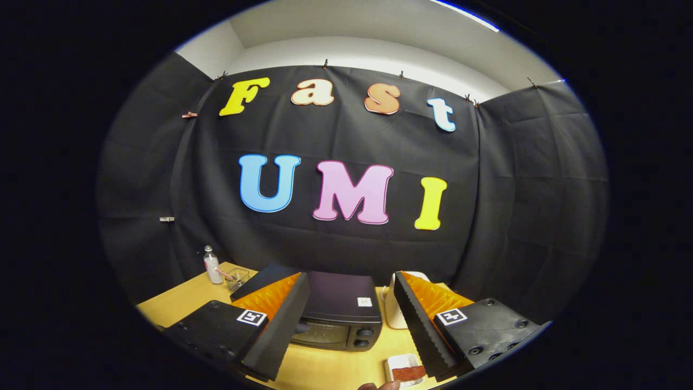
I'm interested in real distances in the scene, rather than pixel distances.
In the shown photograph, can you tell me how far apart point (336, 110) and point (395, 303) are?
957 mm

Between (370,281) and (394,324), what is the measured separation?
184 millimetres

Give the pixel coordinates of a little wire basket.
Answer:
(236, 278)

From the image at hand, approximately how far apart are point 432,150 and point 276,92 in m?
0.93

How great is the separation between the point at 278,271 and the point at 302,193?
44.3cm

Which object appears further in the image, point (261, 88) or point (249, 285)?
point (261, 88)

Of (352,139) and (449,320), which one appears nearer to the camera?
(449,320)

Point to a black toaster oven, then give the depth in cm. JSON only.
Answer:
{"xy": [341, 308], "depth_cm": 30.3}

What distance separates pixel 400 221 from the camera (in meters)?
0.83

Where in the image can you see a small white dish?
[399, 364]

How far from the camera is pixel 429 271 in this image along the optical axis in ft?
2.83

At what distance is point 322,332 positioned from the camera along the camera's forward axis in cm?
25.6

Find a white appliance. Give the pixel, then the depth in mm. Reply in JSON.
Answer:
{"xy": [393, 314], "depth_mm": 401}

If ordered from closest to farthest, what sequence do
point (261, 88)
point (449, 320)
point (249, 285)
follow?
point (449, 320) < point (249, 285) < point (261, 88)

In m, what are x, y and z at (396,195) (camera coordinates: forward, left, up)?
(0.822, -0.212, 0.038)

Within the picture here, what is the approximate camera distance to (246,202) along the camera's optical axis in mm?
742

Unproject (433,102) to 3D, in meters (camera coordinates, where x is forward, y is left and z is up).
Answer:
(0.843, -0.505, 0.711)

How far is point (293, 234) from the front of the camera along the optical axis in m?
0.77

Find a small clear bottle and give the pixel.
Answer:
(213,265)

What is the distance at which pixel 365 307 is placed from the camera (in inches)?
12.23

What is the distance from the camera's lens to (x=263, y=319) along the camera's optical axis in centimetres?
6.0

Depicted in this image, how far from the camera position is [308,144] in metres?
0.77
